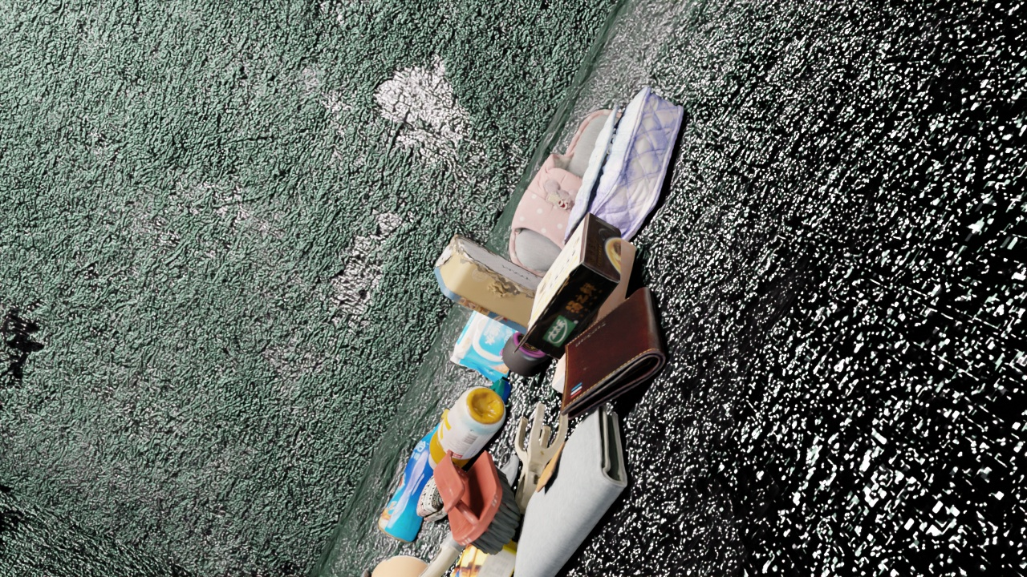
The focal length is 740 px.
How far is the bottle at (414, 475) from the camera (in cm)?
121.1
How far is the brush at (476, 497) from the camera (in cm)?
65.9
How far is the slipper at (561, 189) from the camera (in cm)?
100.0
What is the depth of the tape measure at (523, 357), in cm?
92.1
